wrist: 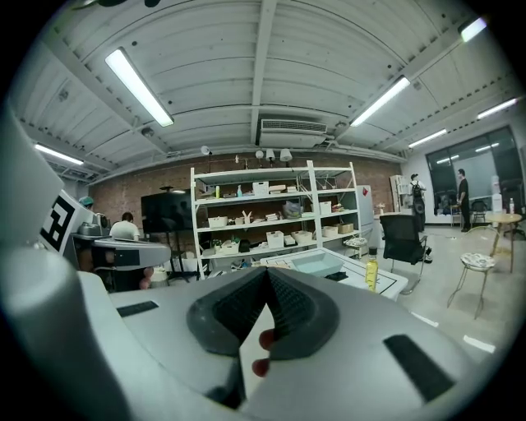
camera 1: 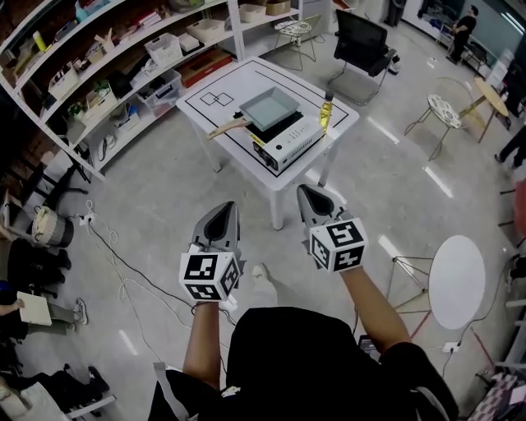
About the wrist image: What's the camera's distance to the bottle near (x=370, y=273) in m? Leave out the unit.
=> 0.38
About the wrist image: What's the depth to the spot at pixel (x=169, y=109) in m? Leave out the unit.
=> 1.39
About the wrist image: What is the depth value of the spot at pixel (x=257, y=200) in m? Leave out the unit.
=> 2.56
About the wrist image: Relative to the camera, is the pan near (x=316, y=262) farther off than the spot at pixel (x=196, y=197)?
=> No
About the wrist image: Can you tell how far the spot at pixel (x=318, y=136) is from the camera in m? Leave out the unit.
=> 2.26
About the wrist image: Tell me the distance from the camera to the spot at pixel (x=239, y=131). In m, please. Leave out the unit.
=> 2.43
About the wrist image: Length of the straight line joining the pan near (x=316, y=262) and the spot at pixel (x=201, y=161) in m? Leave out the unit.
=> 2.93
